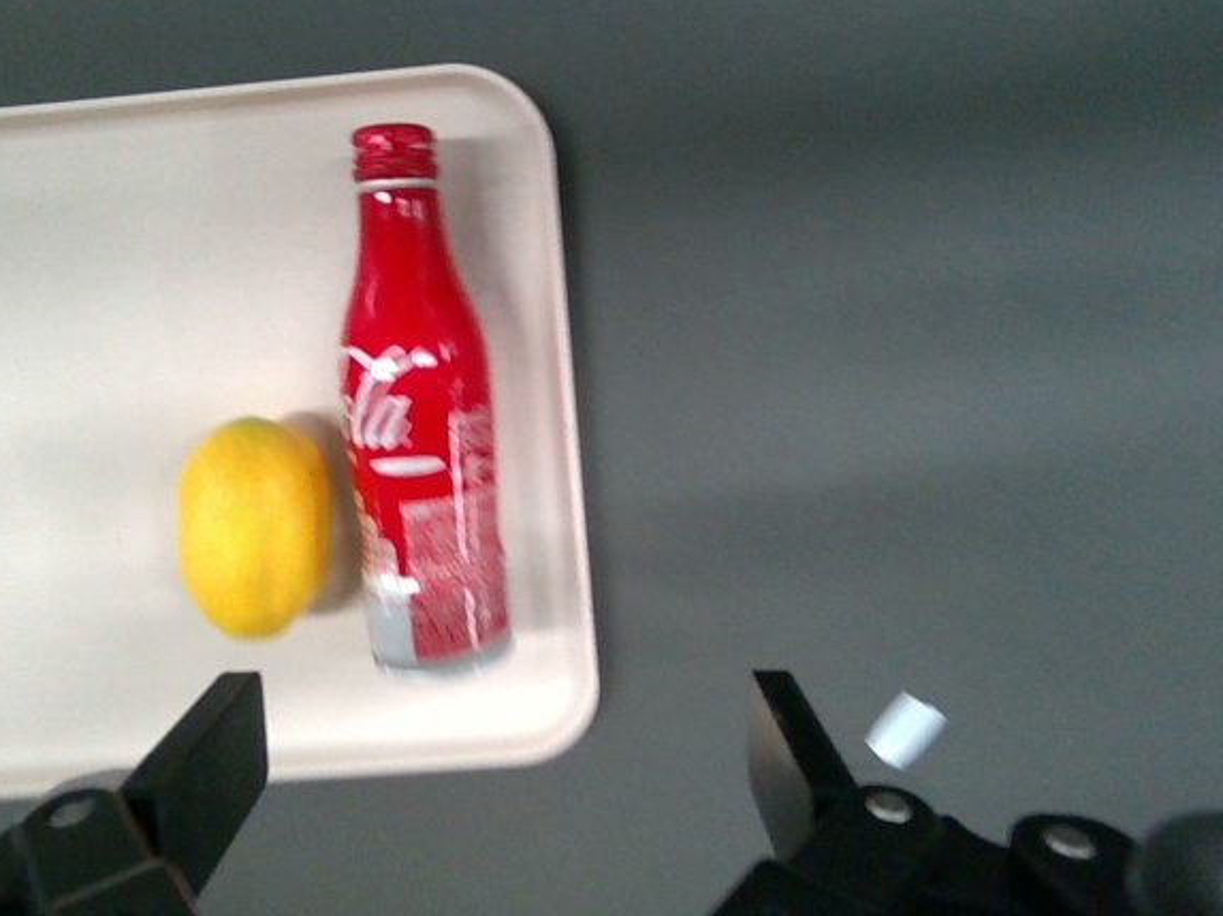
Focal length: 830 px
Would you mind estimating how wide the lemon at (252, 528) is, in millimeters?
51
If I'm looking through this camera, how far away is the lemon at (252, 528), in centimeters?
27.3
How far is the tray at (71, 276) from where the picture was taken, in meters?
0.311
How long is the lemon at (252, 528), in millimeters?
78
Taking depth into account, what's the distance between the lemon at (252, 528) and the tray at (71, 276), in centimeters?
12.8
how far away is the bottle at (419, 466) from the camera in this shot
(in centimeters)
27.3
